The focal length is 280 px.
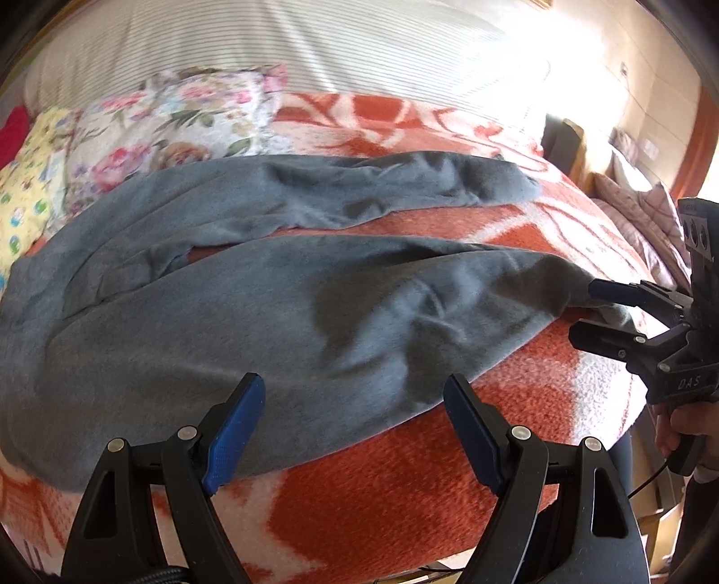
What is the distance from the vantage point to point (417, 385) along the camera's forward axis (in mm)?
206

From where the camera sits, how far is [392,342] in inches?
8.71

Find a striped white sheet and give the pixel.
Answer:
[314, 49]

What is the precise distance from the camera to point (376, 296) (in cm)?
22.7

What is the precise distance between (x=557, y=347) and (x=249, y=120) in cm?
51.5

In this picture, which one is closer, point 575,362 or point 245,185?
point 575,362

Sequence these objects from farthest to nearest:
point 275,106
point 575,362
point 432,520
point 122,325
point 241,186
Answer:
point 275,106, point 241,186, point 575,362, point 122,325, point 432,520

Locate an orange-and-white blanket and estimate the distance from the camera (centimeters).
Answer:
[404, 489], 16.4 centimeters

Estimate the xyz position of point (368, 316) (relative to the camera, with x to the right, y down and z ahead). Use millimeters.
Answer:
(11, 12, 218)

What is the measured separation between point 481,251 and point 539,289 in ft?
0.246

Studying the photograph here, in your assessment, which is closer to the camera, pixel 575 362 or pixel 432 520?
pixel 432 520

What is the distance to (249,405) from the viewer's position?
97 mm

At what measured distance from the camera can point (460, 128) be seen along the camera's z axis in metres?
0.557

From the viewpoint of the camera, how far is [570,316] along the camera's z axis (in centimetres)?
24.4

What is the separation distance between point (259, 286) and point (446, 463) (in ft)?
0.680

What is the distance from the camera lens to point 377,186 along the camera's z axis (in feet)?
1.045

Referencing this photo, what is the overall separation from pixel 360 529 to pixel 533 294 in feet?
0.857

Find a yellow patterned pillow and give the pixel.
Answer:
(26,189)

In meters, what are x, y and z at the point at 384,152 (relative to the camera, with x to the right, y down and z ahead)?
(0.050, -0.242, 0.404)

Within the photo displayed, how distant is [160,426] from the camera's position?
0.150 metres
